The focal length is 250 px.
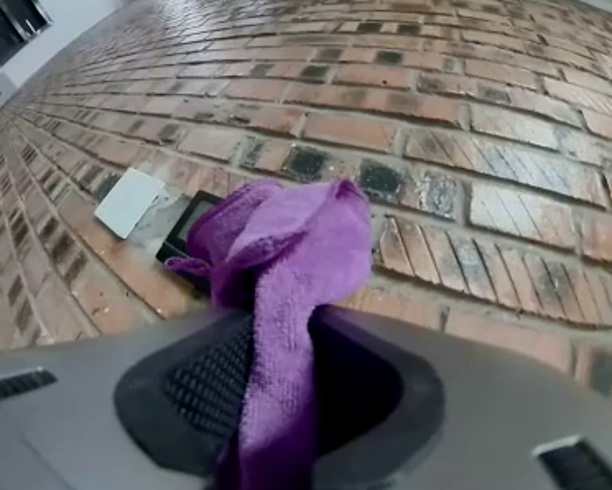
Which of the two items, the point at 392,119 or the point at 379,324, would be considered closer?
the point at 379,324

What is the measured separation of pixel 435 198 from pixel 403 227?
0.140 feet

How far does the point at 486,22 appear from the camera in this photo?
306mm

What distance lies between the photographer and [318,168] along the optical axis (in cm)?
24.9

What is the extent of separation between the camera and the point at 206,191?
0.267m

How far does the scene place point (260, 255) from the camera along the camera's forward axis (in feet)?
0.316

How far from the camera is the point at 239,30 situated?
1.512 feet

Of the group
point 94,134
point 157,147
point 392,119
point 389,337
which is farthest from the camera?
point 94,134

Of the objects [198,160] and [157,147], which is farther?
[157,147]

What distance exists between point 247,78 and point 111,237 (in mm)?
333

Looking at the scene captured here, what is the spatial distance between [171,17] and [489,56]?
128.4 cm

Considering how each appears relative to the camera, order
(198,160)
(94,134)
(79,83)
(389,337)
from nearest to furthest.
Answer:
(389,337) < (198,160) < (94,134) < (79,83)

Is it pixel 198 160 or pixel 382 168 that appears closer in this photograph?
pixel 382 168

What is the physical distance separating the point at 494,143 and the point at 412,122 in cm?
9.3

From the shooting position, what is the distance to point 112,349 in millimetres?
58

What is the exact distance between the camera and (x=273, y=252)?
0.095m

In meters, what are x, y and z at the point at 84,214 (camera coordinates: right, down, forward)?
(-0.338, -0.028, 0.299)

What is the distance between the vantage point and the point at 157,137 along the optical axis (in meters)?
0.336

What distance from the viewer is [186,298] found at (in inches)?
8.63

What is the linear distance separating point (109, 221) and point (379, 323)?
33.9 cm

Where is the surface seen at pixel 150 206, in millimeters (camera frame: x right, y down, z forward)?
(-194, -41, 274)

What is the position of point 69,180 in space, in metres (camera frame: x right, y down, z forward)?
(-0.458, -0.100, 0.352)

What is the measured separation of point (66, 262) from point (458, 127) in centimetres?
53.4
